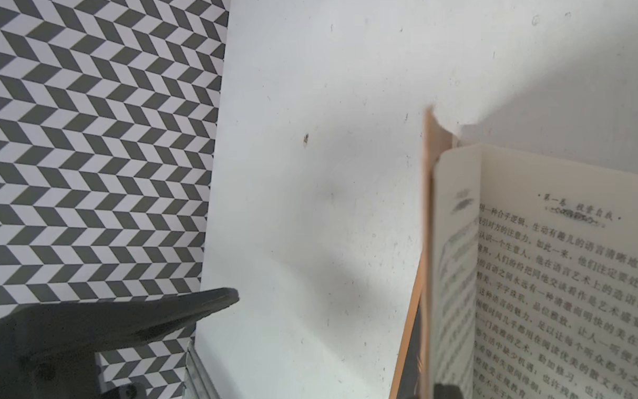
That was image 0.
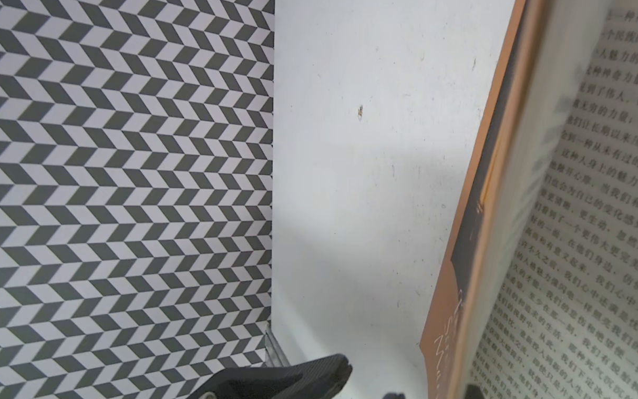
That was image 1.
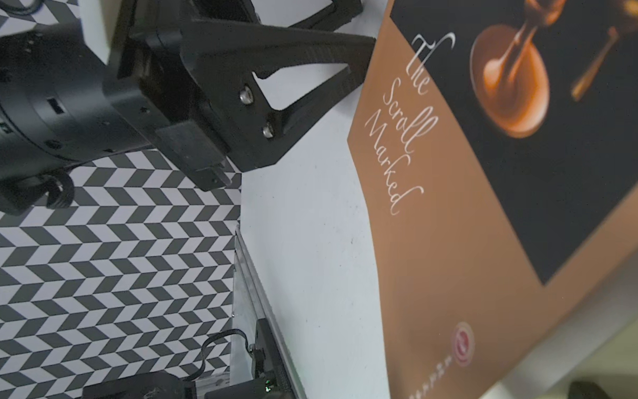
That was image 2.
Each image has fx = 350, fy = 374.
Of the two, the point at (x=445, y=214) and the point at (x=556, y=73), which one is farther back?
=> The point at (x=445, y=214) sits farther back.
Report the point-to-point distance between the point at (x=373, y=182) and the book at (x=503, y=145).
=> Around 7.7 cm.
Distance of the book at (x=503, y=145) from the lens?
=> Around 7.5 cm.
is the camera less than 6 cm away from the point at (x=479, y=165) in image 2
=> No.
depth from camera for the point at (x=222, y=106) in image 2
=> I'd estimate 16.3 cm.
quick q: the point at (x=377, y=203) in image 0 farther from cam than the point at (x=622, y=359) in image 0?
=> Yes.
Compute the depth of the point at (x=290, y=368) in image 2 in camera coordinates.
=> The depth is 33.7 cm.
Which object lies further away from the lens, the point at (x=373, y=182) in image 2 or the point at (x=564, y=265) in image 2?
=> The farther one is the point at (x=373, y=182) in image 2.
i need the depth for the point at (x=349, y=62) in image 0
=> Depth: 26.3 cm.
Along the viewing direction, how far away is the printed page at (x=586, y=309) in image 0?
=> Approximately 11.4 cm.
